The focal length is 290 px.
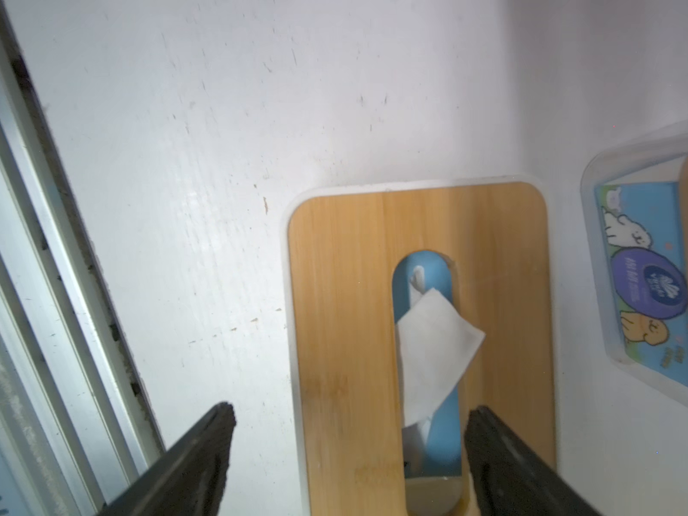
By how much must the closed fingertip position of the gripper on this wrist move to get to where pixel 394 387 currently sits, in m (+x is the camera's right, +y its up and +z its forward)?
(0.024, -0.007, 0.043)

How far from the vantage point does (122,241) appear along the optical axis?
197 millimetres

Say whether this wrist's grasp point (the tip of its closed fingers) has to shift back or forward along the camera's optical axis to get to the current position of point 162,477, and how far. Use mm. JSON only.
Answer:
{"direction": "back", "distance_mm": 27}

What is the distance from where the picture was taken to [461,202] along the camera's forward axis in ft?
0.439

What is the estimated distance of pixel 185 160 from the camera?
0.193 metres

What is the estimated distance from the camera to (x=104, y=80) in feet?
0.595

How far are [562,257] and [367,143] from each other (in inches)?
6.96

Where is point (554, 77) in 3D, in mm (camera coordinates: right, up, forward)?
(152, 122, 208)

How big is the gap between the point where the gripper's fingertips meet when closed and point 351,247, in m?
0.064

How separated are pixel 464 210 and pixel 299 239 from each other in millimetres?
77

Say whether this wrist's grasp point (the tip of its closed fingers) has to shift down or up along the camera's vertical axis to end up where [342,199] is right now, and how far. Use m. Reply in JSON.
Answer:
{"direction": "up", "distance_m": 0.074}

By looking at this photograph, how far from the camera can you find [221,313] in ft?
0.691

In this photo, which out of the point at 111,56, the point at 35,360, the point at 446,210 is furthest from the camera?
the point at 35,360

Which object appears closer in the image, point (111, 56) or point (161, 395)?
point (111, 56)

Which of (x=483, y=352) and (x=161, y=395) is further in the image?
(x=161, y=395)

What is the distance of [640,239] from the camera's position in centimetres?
19.5

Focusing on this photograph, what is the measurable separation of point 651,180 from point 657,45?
0.110m

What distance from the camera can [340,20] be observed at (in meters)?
0.189

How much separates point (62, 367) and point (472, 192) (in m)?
0.286

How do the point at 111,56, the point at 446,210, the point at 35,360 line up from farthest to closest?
the point at 35,360 → the point at 111,56 → the point at 446,210

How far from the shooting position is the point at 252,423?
0.226 meters

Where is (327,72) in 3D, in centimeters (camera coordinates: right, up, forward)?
(-1.1, 11.6, 19.3)

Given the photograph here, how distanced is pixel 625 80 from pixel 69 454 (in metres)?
0.486

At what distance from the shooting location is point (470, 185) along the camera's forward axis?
0.134 meters

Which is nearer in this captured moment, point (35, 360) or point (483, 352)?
point (483, 352)

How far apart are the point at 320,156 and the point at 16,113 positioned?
0.189 meters

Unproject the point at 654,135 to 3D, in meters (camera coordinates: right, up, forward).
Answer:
(0.240, 0.089, 0.222)
